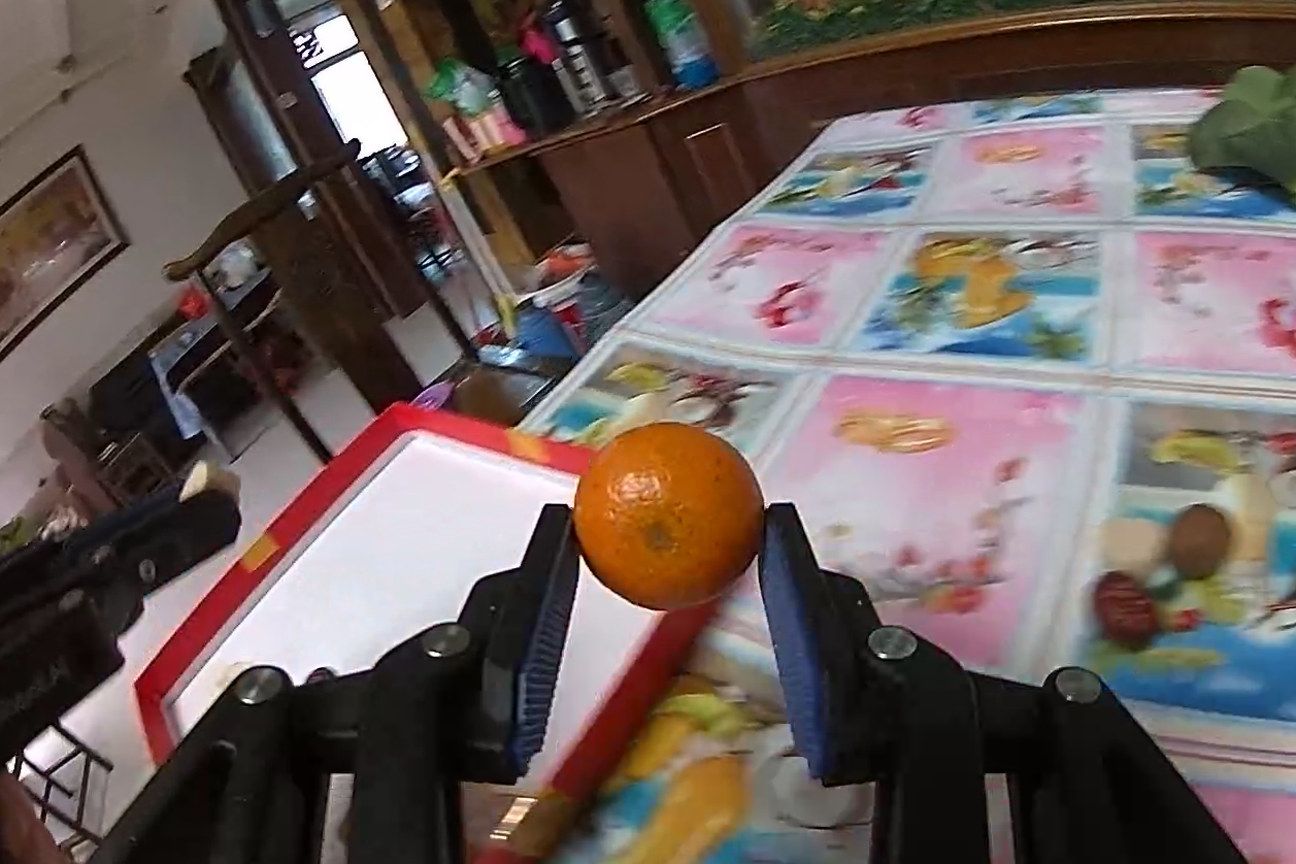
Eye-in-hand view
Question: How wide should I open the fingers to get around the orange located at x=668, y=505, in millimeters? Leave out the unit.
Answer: 33

